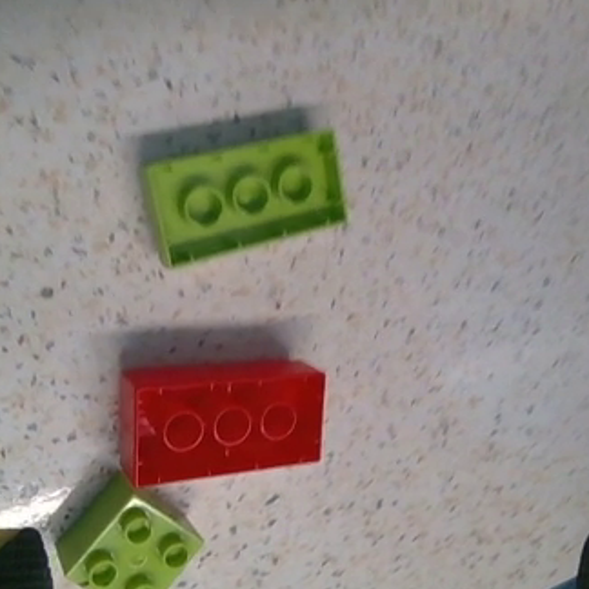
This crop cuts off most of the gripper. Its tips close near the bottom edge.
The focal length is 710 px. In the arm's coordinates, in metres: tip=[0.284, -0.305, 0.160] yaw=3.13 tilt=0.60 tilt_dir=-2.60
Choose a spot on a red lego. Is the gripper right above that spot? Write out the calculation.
Red lego: at (208, 419)
Spot straight below the gripper: (80, 349)
Offset right in the image ≈ 0.032 m
Offset up in the image ≈ -0.021 m
Image right, in the arm's axes = (cos(yaw), sin(yaw)) = (cos(3.13), sin(3.13)) = (-1.000, 0.012)
Image up, in the arm's axes = (-sin(yaw), cos(yaw)) = (-0.012, -1.000)
Move = offset right · image right + offset up · image up = 0.032 · (-1.000, 0.012) + (-0.021) · (-0.012, -1.000) = (-0.032, 0.021) m
New position = tip + move = (0.284, -0.305) + (-0.032, 0.021) = (0.252, -0.284) m
Length of the move = √((-0.032)² + 0.021²) = 0.038 m
Lined up (within 0.02 m)? 0.038 ≥ 0.02, so no
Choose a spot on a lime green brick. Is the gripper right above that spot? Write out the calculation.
Lime green brick: at (260, 191)
Spot straight below the gripper: (80, 349)
Offset right in the image ≈ 0.055 m
Offset up in the image ≈ 0.048 m
Image right, in the arm's axes = (cos(yaw), sin(yaw)) = (cos(3.13), sin(3.13)) = (-1.000, 0.012)
Image up, in the arm's axes = (-sin(yaw), cos(yaw)) = (-0.012, -1.000)
Move = offset right · image right + offset up · image up = 0.055 · (-1.000, 0.012) + 0.048 · (-0.012, -1.000) = (-0.056, -0.047) m
New position = tip + move = (0.284, -0.305) + (-0.056, -0.047) = (0.228, -0.352) m
Length of the move = √((-0.056)² + (-0.047)²) = 0.073 m
Lined up (within 0.02 m)? 0.073 ≥ 0.02, so no
